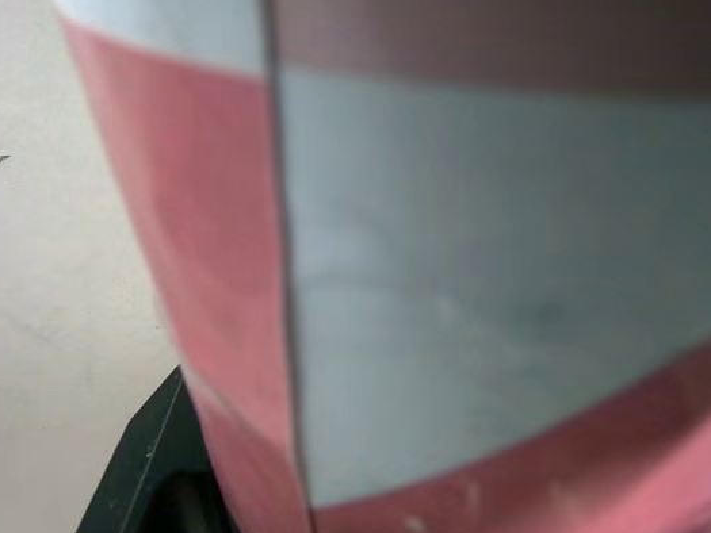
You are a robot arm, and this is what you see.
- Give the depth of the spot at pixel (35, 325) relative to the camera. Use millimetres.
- Approx. 111 mm.
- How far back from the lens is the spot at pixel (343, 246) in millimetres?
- Approx. 106 mm.
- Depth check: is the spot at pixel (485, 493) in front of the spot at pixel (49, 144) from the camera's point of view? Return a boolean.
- True
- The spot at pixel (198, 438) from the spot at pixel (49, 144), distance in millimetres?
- Approx. 85 mm.
